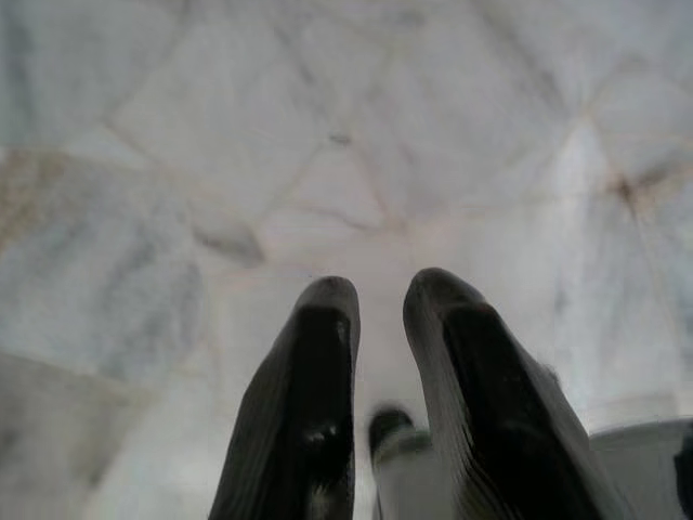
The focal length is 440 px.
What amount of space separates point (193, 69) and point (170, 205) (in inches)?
11.33

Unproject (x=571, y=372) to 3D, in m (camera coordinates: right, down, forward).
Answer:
(0.317, 0.159, 0.631)

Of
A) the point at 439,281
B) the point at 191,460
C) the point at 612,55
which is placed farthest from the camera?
the point at 612,55

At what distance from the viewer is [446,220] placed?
2.202 ft

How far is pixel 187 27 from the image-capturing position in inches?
32.43

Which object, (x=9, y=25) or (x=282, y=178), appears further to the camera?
(x=9, y=25)

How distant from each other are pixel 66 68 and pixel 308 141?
0.524 m

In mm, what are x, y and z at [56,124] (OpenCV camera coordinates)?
(-541, -253, 800)

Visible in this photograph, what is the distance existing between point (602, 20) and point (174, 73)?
2.636 feet

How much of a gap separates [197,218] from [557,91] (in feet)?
2.110

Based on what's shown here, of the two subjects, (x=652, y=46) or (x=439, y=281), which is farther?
(x=652, y=46)

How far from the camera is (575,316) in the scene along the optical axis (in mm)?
644

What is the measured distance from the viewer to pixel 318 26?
2.555 ft

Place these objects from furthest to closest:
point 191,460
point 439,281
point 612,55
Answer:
point 612,55, point 191,460, point 439,281

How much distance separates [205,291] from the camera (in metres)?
0.647

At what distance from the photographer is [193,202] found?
67.8cm

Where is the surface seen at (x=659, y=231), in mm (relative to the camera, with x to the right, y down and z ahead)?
(476, -47, 673)

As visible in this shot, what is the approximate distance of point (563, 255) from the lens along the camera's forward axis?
66.1cm

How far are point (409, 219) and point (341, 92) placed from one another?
9.72 inches

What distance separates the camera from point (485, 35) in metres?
0.794

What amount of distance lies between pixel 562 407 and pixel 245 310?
609 mm

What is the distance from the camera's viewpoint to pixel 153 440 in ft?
2.007

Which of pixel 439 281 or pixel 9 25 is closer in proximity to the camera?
pixel 439 281
